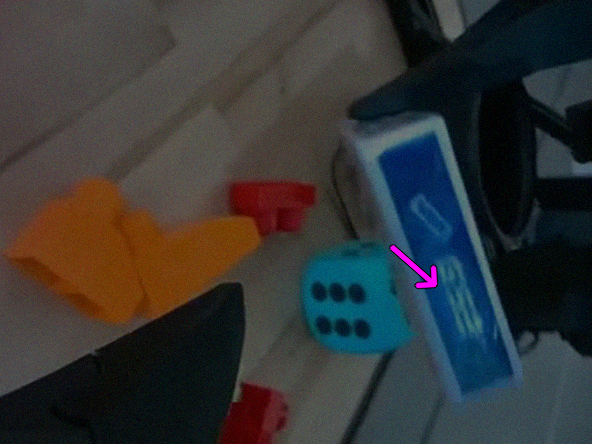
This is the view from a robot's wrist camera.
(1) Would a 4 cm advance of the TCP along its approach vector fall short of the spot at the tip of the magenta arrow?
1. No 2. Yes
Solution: 1
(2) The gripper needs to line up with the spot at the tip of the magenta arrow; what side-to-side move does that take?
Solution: right 0.3 cm
